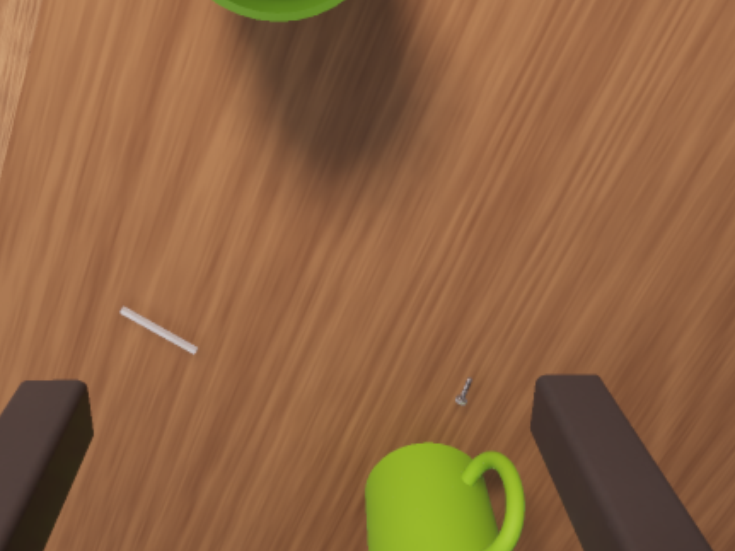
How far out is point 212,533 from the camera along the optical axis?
0.506 metres

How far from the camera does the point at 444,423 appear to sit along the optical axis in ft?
1.554

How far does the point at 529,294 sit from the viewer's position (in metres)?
0.435

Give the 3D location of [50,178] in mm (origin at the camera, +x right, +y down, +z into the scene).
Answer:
(-174, -53, 392)

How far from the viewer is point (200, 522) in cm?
50.2

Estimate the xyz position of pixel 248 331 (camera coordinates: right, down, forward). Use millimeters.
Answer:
(-72, 33, 439)

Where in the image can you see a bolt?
[462,396]

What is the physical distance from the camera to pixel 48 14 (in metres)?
0.354

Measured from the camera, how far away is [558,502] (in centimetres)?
50.5

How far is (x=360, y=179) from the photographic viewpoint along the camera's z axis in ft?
1.312

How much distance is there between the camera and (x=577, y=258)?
426 millimetres
